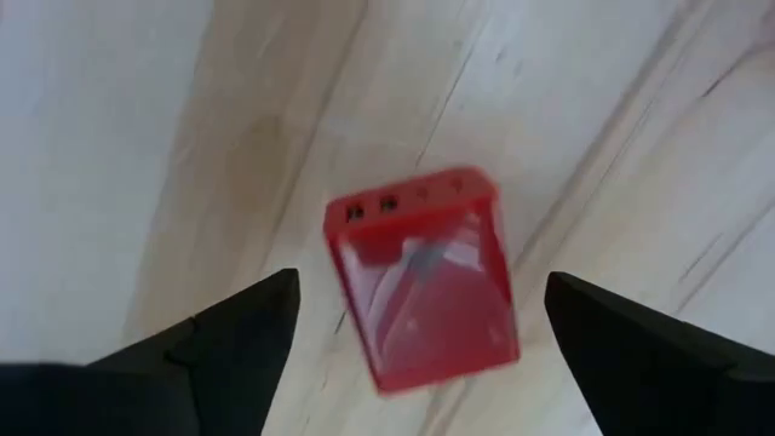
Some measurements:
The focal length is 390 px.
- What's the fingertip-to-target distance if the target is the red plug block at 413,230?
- It's 0.019 m.
